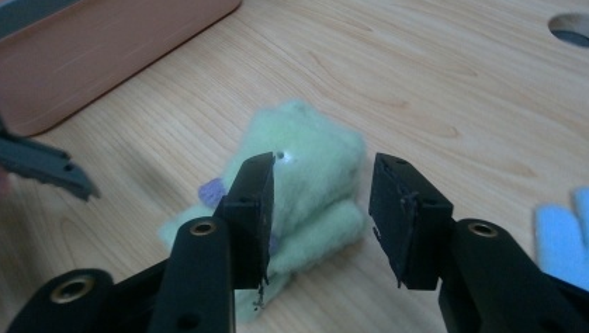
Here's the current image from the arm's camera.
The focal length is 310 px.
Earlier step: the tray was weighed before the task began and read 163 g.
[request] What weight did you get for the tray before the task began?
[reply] The tray weighed 163 g.
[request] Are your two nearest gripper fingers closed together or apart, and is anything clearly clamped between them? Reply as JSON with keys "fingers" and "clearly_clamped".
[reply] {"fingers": "apart", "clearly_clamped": null}
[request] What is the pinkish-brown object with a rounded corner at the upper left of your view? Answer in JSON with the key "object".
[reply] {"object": "a tray or shallow bin"}
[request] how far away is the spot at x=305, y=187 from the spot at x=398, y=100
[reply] Approximately 12.8cm.
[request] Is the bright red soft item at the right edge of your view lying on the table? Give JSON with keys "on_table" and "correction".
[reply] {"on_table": true, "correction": "The item at the right edge is light blue, not bright red."}
